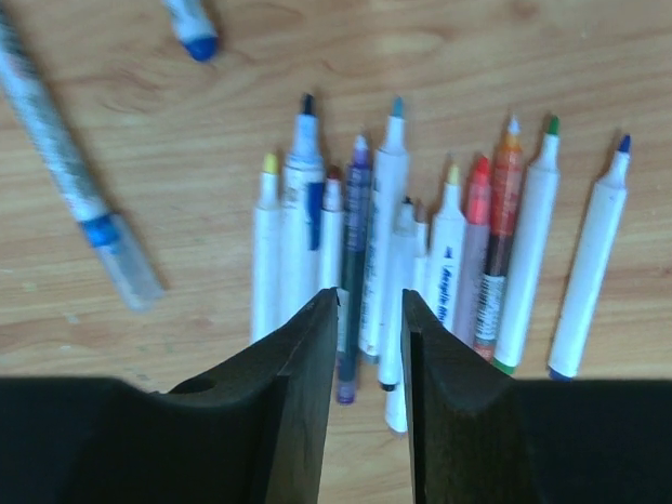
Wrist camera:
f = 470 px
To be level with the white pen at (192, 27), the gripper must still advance 7.4 centimeters.
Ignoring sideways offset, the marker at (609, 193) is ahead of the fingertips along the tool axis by 5.1 centimeters.
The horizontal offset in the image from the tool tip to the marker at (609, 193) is 9.3 centimeters to the right.
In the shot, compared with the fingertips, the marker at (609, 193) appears higher.
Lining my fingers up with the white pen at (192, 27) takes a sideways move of 6.1 centimeters to the left.
